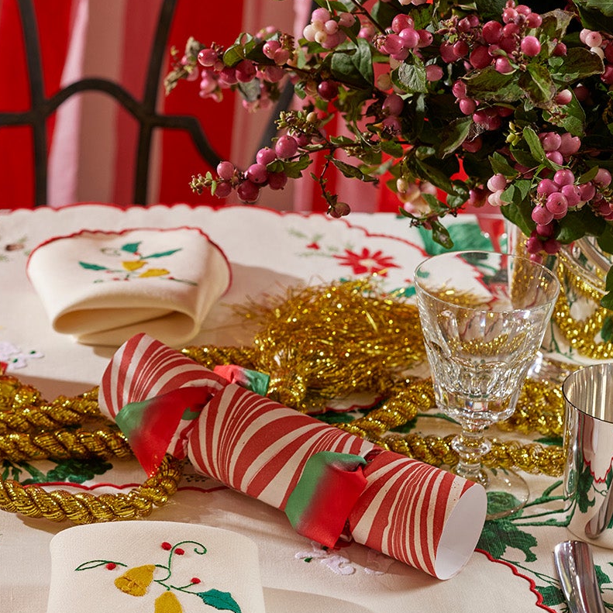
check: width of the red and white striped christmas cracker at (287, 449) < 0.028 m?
No.
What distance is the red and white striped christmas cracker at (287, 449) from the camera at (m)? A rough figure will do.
Roughly 1.2 m.
